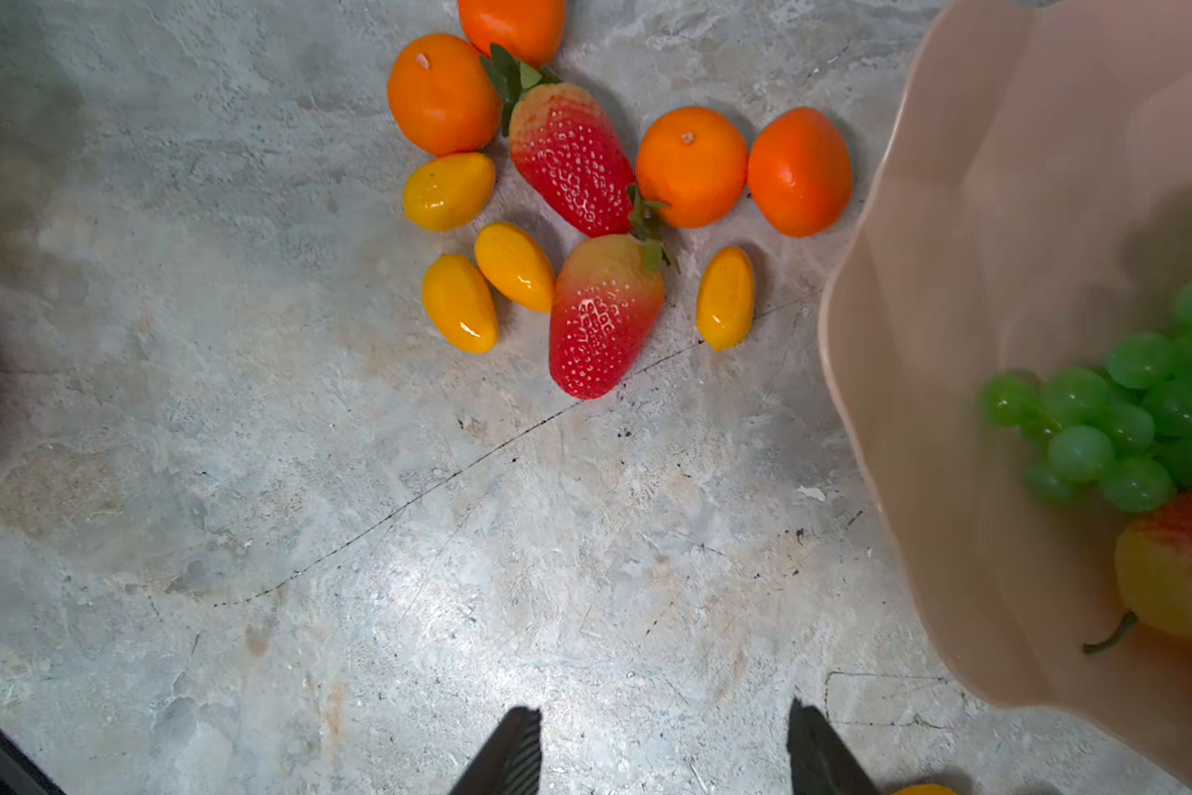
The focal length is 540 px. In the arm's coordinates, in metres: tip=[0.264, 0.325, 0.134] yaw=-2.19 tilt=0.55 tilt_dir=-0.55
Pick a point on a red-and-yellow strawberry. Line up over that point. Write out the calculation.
Red-and-yellow strawberry: at (608, 297)
Where the gripper would land: (665, 586)
Offset right in the image: about -0.020 m
Offset up in the image: about 0.105 m
Image right, in the arm's axes = (cos(yaw), sin(yaw)) = (cos(-2.19), sin(-2.19)) = (-0.580, -0.814)
Image up, in the arm's axes = (-sin(yaw), cos(yaw)) = (0.814, -0.580)
Move = offset right * image right + offset up * image up = -0.020 * (-0.580, -0.814) + 0.105 * (0.814, -0.580) = (0.097, -0.045) m
New position = tip + move = (0.264, 0.325) + (0.097, -0.045) = (0.361, 0.280) m
Distance to move = sqrt(0.097^2 + (-0.045)^2) = 0.107 m
Lined up before the move (within 0.02 m)? 0.107 >= 0.02, so no
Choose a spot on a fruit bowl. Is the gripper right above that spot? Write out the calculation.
Fruit bowl: at (1098, 120)
Where the gripper would land: (665, 586)
Offset right in the image: about 0.159 m
Offset up in the image: about 0.163 m
Image right, in the arm's axes = (cos(yaw), sin(yaw)) = (cos(-2.19), sin(-2.19)) = (-0.580, -0.814)
Image up, in the arm's axes = (-sin(yaw), cos(yaw)) = (0.814, -0.580)
Move = offset right * image right + offset up * image up = 0.159 * (-0.580, -0.814) + 0.163 * (0.814, -0.580) = (0.040, -0.224) m
New position = tip + move = (0.264, 0.325) + (0.040, -0.224) = (0.304, 0.101) m
Distance to move = sqrt(0.040^2 + (-0.224)^2) = 0.228 m
Lined up (within 0.02 m)? 0.228 >= 0.02, so no
